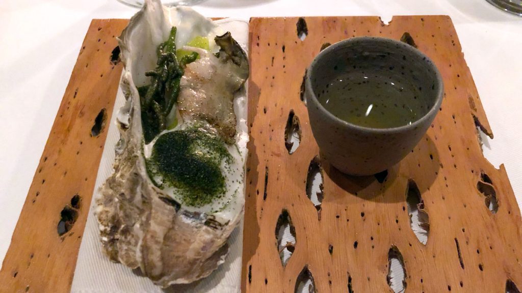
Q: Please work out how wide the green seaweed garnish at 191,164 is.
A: 4.0cm.
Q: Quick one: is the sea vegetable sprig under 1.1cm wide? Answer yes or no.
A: No.
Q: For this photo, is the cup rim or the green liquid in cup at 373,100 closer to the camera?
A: The cup rim.
